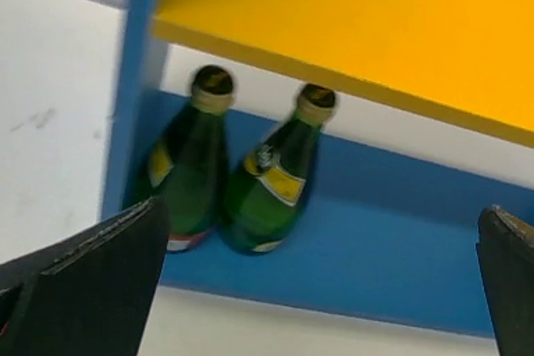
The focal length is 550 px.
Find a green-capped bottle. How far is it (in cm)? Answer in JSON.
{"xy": [269, 187], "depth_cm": 40.1}
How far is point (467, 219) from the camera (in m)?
0.610
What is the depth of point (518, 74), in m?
0.325
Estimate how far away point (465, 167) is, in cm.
66.7
